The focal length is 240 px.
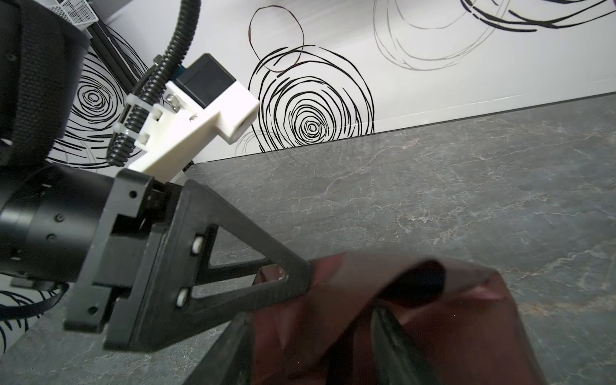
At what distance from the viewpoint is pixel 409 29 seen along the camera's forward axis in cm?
41.2

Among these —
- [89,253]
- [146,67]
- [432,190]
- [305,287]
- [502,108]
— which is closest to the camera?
[89,253]

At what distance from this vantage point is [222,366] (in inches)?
2.75

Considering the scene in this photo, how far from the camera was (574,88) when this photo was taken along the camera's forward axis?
38.4cm

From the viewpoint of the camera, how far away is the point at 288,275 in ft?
0.428

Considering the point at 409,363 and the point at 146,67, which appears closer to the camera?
the point at 409,363

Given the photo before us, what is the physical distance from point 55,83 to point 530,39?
0.570 metres

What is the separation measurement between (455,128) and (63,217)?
49.1 cm

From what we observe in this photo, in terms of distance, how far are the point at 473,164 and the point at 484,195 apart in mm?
63

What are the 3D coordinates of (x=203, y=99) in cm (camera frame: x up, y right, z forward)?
(5.3, -6.4, 14.8)

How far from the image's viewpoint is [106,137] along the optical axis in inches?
23.16

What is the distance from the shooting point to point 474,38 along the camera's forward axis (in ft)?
1.279

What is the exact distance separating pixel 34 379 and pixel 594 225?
67.7 centimetres

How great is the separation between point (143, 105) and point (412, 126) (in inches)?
18.58

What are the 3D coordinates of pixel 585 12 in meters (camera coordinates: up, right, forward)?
(0.244, 0.404, 0.335)

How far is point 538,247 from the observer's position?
9.16 inches

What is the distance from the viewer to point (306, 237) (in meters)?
0.348

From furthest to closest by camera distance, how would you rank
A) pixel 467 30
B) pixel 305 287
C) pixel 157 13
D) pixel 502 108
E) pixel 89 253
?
pixel 157 13 > pixel 502 108 > pixel 467 30 > pixel 305 287 > pixel 89 253

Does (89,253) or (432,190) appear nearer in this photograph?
(89,253)

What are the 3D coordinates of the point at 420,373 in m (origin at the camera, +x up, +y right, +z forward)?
(-0.044, 0.030, 0.064)

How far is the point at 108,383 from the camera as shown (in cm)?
28.7

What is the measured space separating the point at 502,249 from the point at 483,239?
18 millimetres

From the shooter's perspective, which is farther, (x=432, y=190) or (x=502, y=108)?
(x=502, y=108)
